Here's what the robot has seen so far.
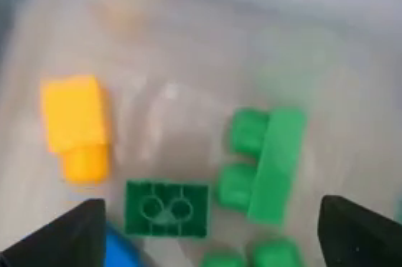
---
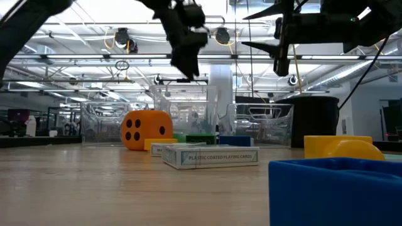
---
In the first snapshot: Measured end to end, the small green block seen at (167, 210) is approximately 44 millimetres.
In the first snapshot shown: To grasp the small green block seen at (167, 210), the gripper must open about 29 millimetres.
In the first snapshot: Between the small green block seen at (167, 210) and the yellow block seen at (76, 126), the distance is 66 millimetres.
